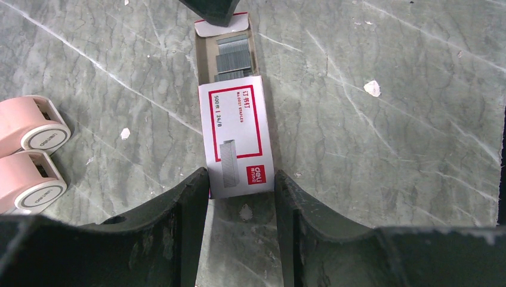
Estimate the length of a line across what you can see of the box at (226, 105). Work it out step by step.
Physical size ≈ 3.8 cm
Edge pixels: (200, 109), (264, 101)
Size in pixels = √((264 − 200)² + (109 − 101)²) = 64 px
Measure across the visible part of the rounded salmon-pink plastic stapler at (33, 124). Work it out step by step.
Physical size ≈ 3.3 cm
Edge pixels: (31, 95), (35, 148)
Size in pixels = √((35 − 31)² + (148 − 95)²) = 53 px
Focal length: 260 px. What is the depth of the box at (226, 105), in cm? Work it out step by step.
Depth = focal length × physical size / size in pixels = 260 × 3.8 / 64 = 15.4 cm
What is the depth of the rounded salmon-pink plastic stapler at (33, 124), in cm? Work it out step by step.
Depth = focal length × physical size / size in pixels = 260 × 3.3 / 53 = 16.2 cm
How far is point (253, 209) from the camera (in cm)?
15.2
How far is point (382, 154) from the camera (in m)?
0.15
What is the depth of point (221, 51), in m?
0.17
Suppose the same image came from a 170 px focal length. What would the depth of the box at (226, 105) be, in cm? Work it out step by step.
Depth = focal length × physical size / size in pixels = 170 × 3.8 / 64 = 10.1 cm
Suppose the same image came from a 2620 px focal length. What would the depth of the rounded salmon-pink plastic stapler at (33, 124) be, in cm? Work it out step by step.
Depth = focal length × physical size / size in pixels = 2620 × 3.3 / 53 = 163.1 cm
